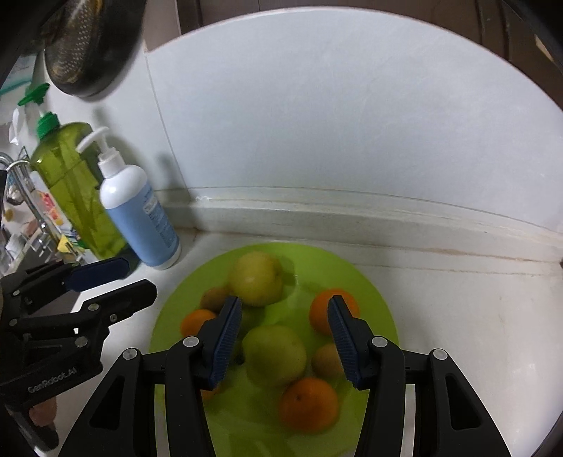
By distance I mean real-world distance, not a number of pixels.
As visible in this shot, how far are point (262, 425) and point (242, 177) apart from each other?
245mm

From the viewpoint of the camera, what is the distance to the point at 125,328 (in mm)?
193

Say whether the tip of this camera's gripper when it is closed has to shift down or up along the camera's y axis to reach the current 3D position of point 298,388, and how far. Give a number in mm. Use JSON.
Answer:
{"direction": "down", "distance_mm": 61}

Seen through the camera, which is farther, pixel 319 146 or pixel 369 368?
pixel 319 146

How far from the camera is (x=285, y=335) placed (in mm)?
139

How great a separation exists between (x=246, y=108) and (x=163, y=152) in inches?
4.93

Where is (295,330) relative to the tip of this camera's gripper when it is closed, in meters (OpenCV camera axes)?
(0.009, 0.043, 0.053)

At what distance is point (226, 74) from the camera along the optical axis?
0.148 meters

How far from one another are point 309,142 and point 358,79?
7.7 cm

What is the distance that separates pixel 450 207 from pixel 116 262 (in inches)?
13.21

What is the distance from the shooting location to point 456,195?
0.183 meters

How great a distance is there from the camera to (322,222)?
239mm

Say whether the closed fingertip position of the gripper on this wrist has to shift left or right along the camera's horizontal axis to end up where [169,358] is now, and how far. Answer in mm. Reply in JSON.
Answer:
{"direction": "left", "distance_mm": 44}

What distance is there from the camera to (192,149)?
0.215 meters

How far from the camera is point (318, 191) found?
22.7cm

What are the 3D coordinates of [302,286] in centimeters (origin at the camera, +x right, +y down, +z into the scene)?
(1.8, 4.4, 21.0)

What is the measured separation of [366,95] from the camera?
0.142m

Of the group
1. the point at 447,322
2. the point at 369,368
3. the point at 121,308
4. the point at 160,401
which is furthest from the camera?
the point at 447,322

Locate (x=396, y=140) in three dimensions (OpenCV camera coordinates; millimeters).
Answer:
(103, -93, 165)

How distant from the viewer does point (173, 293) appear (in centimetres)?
20.0

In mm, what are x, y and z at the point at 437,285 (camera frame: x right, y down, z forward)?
(173, 50, 197)

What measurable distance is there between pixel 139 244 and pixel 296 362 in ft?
0.669

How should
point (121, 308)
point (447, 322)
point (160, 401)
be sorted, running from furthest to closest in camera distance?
point (447, 322) → point (160, 401) → point (121, 308)

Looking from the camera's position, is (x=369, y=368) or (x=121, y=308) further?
(x=121, y=308)

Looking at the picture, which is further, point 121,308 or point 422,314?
point 422,314

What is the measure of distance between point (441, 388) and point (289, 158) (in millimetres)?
214

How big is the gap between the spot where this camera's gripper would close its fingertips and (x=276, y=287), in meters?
0.060
